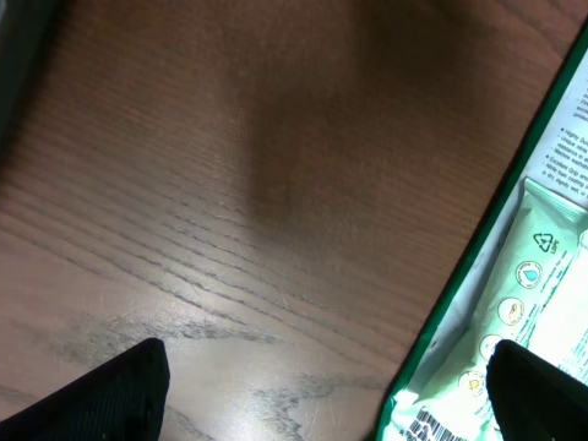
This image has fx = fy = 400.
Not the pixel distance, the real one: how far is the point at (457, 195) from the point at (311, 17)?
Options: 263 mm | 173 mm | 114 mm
114 mm
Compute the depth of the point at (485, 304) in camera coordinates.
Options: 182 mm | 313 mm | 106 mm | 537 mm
182 mm
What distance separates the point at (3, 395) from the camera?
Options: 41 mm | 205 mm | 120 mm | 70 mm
205 mm
